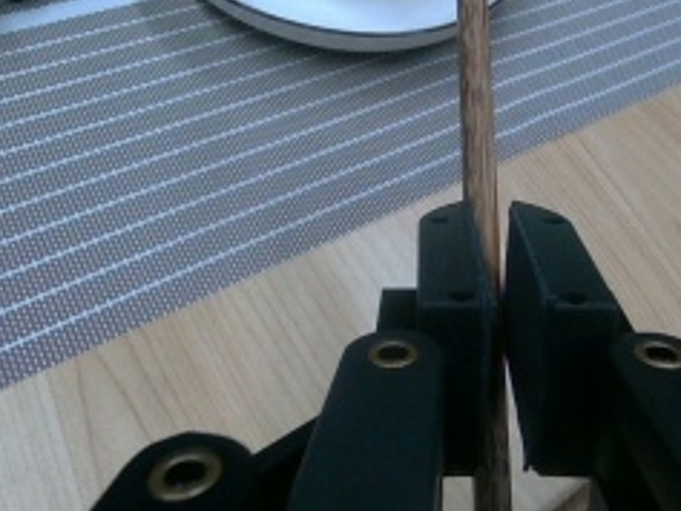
When you look at this photo, can you tell me which of the two, the surface at (389, 391) or the surface at (616, 156), is positioned farther away from the camera that took it? Return JSON.
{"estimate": "surface at (616, 156)"}
How far is the surface at (441, 311) from where the picture was taken? Answer in millimeters. Return JSON.
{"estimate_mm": 77}
I'm checking: the surface at (90, 486) further than 400 mm from the camera? Return JSON.
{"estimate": false}
For this image, determine the depth of the surface at (656, 477). Answer in millimeters. Return JSON.
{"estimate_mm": 57}
The surface at (311, 70) vs the surface at (518, 472): is the first one farther from the camera? Return JSON.
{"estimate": true}
